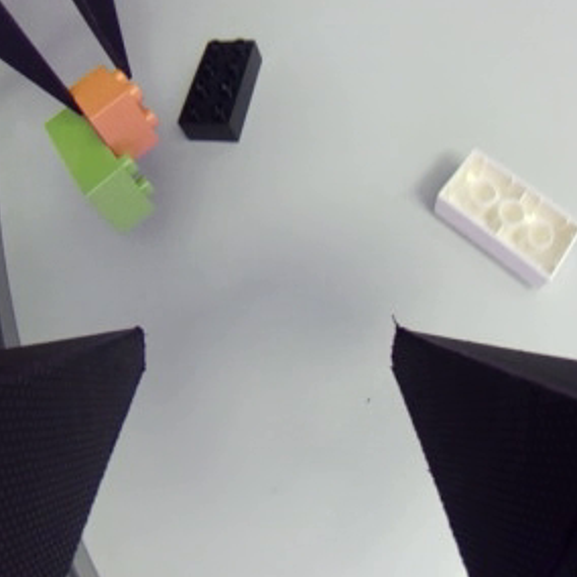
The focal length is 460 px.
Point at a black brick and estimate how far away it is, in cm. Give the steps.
Pixel: (218, 92)
Edge pixels: (191, 81), (251, 99)
Span in the image = √((251 - 191)² + (99 - 81)²) = 63 px
Physical span ≈ 3.6 cm
Depth = focal length · physical span / span in the image = 460 · 3.6 / 63 = 26.3 cm
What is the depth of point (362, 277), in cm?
21.1
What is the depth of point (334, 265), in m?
0.217
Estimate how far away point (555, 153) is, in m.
0.211
